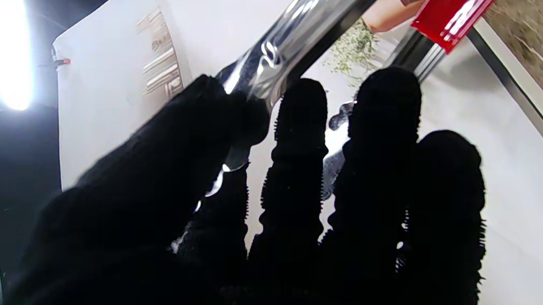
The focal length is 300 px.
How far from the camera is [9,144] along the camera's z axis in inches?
77.30

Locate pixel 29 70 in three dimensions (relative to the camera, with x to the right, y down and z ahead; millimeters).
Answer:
(-1464, -498, 1717)

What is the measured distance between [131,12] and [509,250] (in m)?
1.250

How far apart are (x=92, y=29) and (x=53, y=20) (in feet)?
7.340

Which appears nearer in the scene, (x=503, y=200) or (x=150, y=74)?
(x=503, y=200)

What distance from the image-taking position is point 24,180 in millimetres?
2042

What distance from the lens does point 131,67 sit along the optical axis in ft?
3.202

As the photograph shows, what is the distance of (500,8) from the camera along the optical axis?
433mm

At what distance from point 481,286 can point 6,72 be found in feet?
7.633

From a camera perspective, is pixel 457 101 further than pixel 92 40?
No

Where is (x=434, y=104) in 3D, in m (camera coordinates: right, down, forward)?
(0.313, -0.092, 0.578)

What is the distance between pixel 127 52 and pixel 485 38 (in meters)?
1.011

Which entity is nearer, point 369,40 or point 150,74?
point 369,40

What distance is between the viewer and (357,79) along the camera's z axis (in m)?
0.653

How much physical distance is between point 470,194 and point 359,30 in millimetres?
670

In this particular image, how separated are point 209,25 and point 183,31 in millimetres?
97

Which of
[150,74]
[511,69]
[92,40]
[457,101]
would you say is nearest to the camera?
[511,69]

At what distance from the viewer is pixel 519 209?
49.2 cm

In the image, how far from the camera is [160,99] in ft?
2.905

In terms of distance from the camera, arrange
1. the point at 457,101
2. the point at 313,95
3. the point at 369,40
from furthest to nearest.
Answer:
the point at 369,40, the point at 457,101, the point at 313,95

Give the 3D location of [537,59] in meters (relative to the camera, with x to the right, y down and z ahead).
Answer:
(0.369, -0.129, 0.416)

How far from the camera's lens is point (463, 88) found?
0.560 m

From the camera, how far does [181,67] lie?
34.76 inches
